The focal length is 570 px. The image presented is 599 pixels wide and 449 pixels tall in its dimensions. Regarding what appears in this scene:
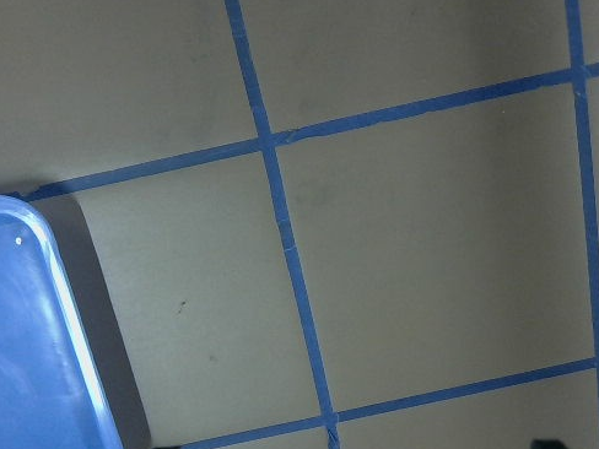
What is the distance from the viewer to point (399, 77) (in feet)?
1.394

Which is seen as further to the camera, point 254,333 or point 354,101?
point 254,333

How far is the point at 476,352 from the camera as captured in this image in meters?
0.474

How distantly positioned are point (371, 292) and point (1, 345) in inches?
11.85

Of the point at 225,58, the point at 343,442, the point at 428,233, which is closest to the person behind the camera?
the point at 225,58

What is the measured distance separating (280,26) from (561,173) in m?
0.242

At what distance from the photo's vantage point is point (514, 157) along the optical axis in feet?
1.442

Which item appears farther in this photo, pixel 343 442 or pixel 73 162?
pixel 343 442

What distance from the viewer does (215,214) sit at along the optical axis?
0.443m

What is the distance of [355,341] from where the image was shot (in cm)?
46.9

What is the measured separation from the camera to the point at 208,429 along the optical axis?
0.483 m

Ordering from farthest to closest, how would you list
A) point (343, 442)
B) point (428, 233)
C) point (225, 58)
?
1. point (343, 442)
2. point (428, 233)
3. point (225, 58)

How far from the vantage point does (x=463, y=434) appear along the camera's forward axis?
0.491 metres

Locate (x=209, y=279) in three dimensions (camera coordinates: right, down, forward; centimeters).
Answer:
(-7.2, 4.4, 45.4)

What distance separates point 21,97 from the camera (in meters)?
0.421

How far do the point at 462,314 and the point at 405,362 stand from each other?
2.44 inches

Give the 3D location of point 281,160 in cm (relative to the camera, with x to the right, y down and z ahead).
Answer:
(-1.3, -4.9, 43.5)

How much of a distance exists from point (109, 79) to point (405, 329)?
299 mm

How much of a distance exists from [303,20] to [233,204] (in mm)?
143

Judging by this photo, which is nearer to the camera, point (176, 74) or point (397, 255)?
point (176, 74)

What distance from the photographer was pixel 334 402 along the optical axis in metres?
0.480

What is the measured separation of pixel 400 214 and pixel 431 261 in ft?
0.156

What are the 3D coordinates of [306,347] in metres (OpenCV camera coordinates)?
(0.006, 0.102, 0.469)
